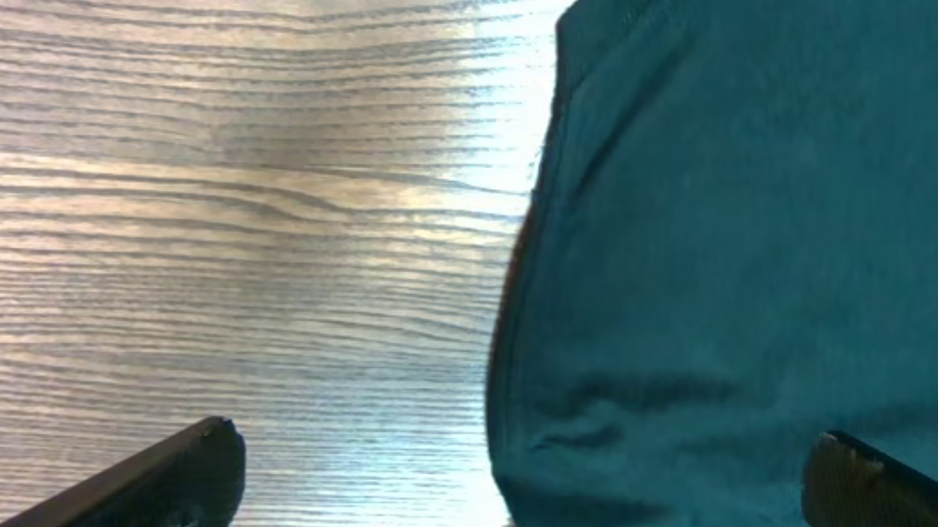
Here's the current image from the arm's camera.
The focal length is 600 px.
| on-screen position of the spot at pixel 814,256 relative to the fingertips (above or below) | above |
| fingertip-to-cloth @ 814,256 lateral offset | 113 millimeters right |
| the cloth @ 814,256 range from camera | 232 millimeters |
